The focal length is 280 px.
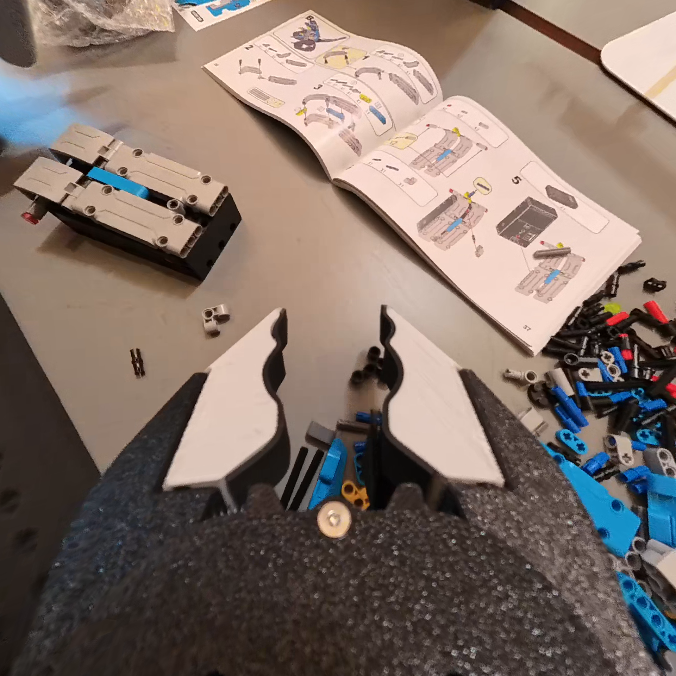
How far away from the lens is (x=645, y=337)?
0.584ft

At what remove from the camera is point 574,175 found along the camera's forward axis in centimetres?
21.9

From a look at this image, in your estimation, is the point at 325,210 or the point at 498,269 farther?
the point at 325,210

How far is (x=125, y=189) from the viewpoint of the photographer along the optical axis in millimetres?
172

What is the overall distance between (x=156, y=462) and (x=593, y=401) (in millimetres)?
210

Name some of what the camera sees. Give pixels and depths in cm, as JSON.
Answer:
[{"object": "yellow connector", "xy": [355, 494], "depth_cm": 14.7}, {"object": "black pin", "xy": [137, 362], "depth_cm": 17.0}, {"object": "booklet", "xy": [420, 164], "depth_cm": 20.5}, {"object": "small grey connector", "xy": [215, 316], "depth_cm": 17.9}]

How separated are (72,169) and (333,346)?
19.1 cm

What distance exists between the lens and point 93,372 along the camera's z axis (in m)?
0.173

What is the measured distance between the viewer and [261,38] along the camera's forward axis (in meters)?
0.270

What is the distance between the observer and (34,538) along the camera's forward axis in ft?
0.427

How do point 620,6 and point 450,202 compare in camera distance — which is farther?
point 620,6

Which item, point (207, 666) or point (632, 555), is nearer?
point (207, 666)

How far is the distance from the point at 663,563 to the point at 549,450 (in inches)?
2.21

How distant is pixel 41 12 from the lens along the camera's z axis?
0.232 m

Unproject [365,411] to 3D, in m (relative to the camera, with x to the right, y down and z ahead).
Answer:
(0.016, 0.043, 0.166)

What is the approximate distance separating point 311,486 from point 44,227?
0.260 m

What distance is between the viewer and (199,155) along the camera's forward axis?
0.747 feet

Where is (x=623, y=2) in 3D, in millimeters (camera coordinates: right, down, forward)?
(287, -338, 285)
